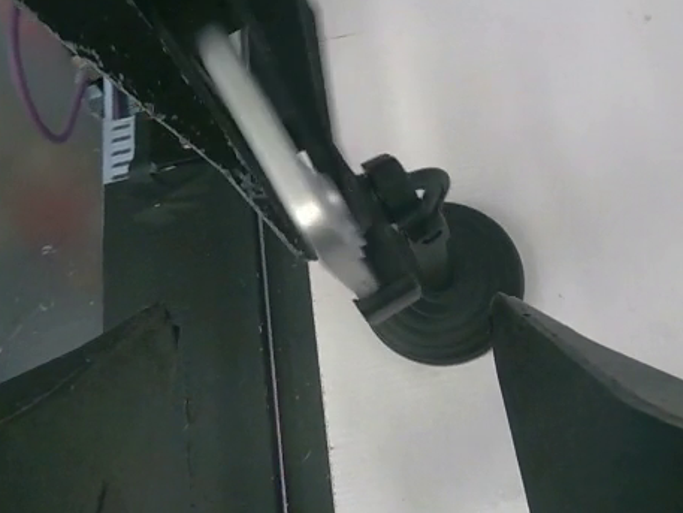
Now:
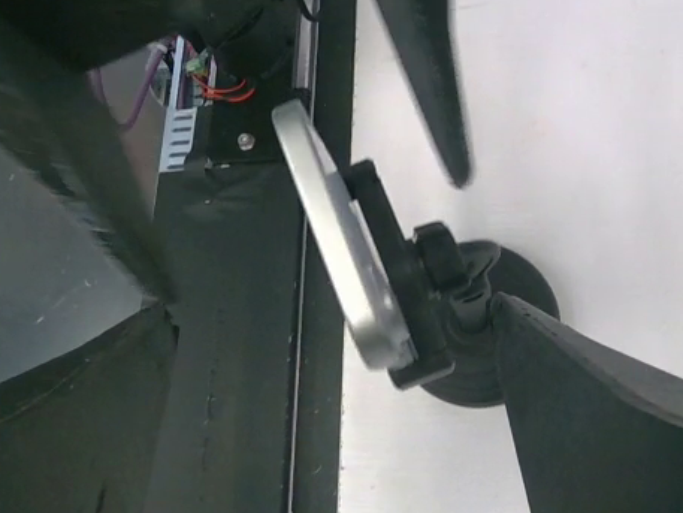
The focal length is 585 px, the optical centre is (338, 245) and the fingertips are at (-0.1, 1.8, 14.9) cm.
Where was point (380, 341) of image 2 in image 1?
[334, 239]
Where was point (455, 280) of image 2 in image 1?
[407, 205]
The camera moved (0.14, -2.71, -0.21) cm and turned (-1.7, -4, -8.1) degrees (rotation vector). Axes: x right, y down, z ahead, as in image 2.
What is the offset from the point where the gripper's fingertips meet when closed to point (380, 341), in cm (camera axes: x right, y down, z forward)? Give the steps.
Match in image 1: (334, 239)
Lens distortion: small
Without the rotation = (334, 239) rotated by (1.7, 4, 8.1) degrees = (377, 224)
Shift in y = 224 - 341 = -117 px
Pixels from centre = 224 - 245 = -21 px
Depth = (focal length * move down - pixels from centre * move ahead) / shift = (585 * (-2.71) - (-21) * (-0.21)) / (-117) = (-1585.35 - 4.41) / (-117) = -1589.76 / (-117) = 13.6 cm
Right of the camera = (x - centre x) * depth / focal length = (380 - 338) * 13.6 / 585 = 1.0 cm
Down from the camera = (y - centre y) * depth / focal length = (341 - 245) * 13.6 / 585 = 2.2 cm
From the fingertips = (right, down, depth) - fingertips = (1.0, 2.2, 13.6) - (-0.1, 1.8, 14.9) = (1.1, 0.4, -1.3) cm
Between the fingers? yes
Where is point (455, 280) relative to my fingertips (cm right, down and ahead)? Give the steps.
Match in image 1: (407, 205)
Lens distortion: small
Without the rotation = (407, 205) rotated by (1.7, 4, 8.1) degrees = (455, 200)
Shift in y = 200 - 280 = -80 px
Pixels from centre = 200 - 245 = -45 px
Depth = (focal length * move down - pixels from centre * move ahead) / shift = (585 * (-2.71) - (-45) * (-0.21)) / (-80) = (-1585.35 - 9.45) / (-80) = -1594.8 / (-80) = 19.9 cm
Right of the camera = (x - centre x) * depth / focal length = (455 - 338) * 19.9 / 585 = 4.0 cm
Down from the camera = (y - centre y) * depth / focal length = (280 - 245) * 19.9 / 585 = 1.2 cm
From the fingertips = (right, down, depth) - fingertips = (4.0, 1.2, 19.9) - (-0.1, 1.8, 14.9) = (4.1, -0.6, 5.0) cm
Between the fingers? no
